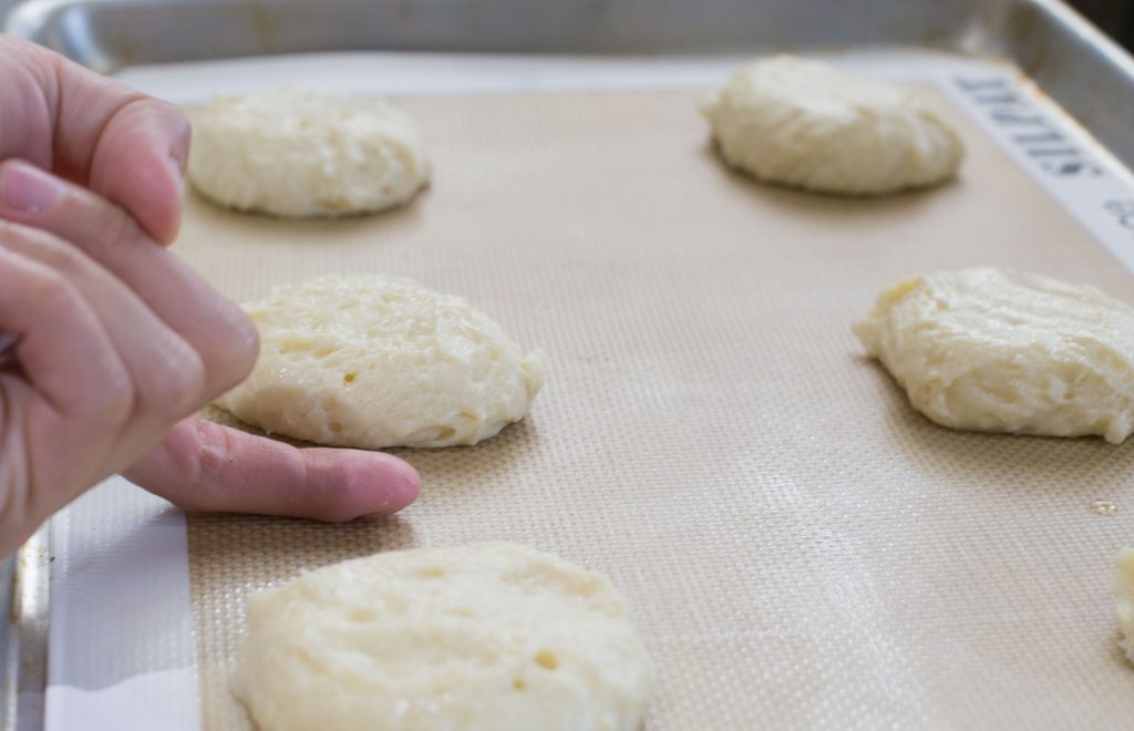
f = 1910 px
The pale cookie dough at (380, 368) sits 40.3 centimetres from the camera.
